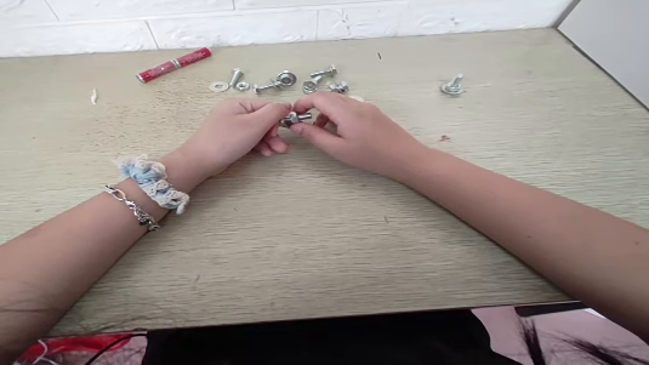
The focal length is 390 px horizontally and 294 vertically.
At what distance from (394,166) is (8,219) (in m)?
0.329

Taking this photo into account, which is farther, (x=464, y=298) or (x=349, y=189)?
(x=349, y=189)

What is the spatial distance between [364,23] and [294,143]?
24.8 cm

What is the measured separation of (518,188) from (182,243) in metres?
0.256

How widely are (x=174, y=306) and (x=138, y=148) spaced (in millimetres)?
195

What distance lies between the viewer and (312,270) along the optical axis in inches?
11.66

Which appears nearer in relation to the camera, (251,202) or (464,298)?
(464,298)

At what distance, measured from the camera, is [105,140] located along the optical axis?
355 millimetres

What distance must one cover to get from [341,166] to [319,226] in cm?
7.6

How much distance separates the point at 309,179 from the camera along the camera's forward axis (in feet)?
1.128

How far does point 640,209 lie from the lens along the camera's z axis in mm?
357

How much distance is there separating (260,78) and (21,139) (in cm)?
26.4

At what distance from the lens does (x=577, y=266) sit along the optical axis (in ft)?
0.878

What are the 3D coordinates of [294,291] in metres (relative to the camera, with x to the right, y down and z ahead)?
(-0.024, 0.102, 0.285)

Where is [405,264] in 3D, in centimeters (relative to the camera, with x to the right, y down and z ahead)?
(5.8, 8.0, 30.6)

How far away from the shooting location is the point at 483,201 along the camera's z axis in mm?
297

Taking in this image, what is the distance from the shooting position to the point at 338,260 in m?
0.304

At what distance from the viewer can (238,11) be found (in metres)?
0.415

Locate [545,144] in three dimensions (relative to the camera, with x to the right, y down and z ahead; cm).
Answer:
(20.7, -5.0, 39.5)

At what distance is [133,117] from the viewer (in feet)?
1.232
